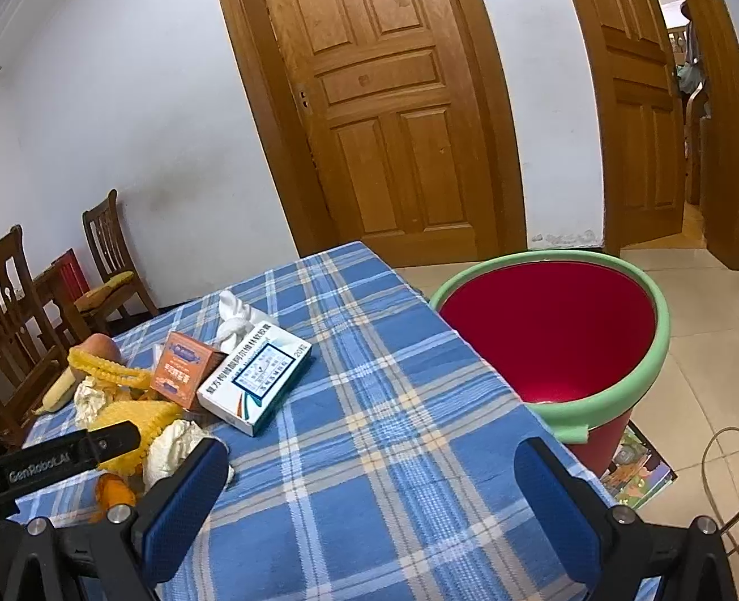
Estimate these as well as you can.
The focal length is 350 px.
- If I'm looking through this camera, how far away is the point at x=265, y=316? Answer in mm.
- 324 millimetres.
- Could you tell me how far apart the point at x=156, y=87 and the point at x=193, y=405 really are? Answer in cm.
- 172.0 centimetres.
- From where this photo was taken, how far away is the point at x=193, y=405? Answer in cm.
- 22.0 centimetres.
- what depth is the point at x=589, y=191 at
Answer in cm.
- 114.4 centimetres.
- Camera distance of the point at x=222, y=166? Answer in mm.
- 1384 millimetres.
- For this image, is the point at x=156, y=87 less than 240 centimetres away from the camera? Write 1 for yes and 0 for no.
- 1
